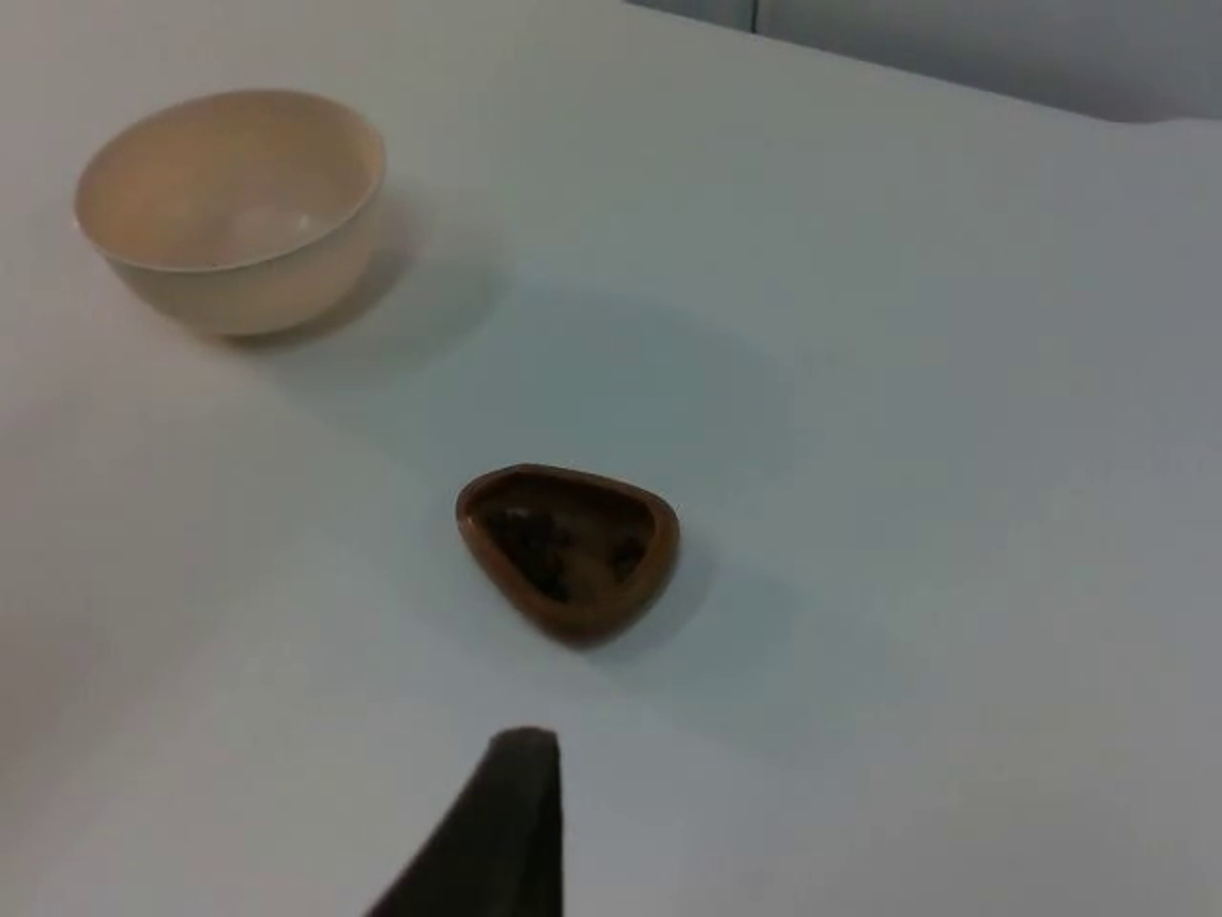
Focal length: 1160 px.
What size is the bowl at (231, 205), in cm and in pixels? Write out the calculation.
Actual size ≈ 13.7 cm
Edges: (75, 213), (375, 213)
Apparent size = 375 - 75 = 300 px
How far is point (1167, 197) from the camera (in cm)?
63.3
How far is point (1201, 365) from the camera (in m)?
0.55
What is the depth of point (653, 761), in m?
0.42
